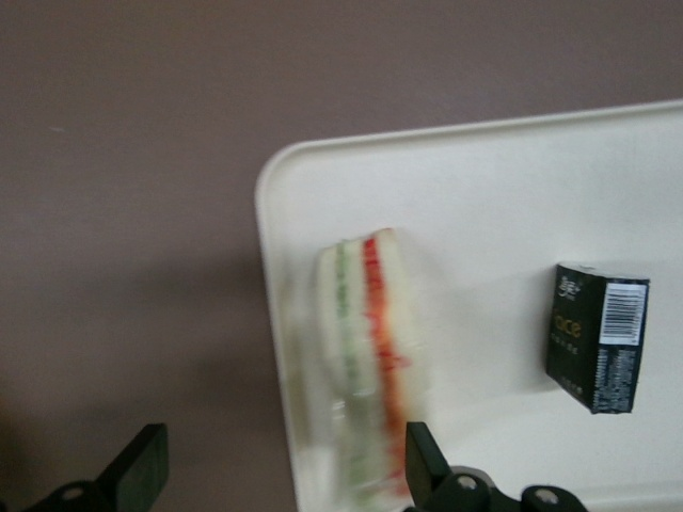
- Estimate the extra distance from the camera to the spot at pixel (464, 281) compared with the sandwich at (368, 352). (in inches) Format: JSON
- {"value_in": 2.1}
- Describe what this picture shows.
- A wrapped sandwich and a small dark box with a barcode sit on a pale tray on a brownish surface, with black gripper fingers at the bottom edge.
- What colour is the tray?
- White
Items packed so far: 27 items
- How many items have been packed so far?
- 27 items
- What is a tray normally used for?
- It is used for holding or carrying things, such as food.
